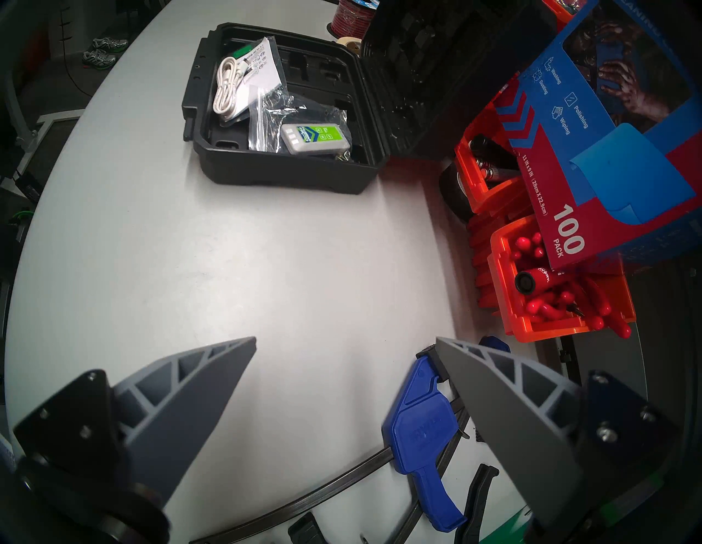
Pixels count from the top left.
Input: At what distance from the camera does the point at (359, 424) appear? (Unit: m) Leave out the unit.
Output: 0.245
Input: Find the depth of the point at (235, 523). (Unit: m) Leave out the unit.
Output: 0.177
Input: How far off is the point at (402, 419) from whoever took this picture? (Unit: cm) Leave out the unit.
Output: 23.6
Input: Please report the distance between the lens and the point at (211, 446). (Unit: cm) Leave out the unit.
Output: 19.7
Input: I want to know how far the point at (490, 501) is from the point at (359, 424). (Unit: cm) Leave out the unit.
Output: 19.9
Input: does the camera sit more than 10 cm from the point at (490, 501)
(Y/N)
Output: Y.
